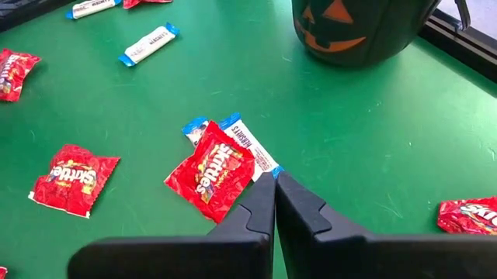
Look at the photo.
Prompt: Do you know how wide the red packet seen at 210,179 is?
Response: ~0.063 m

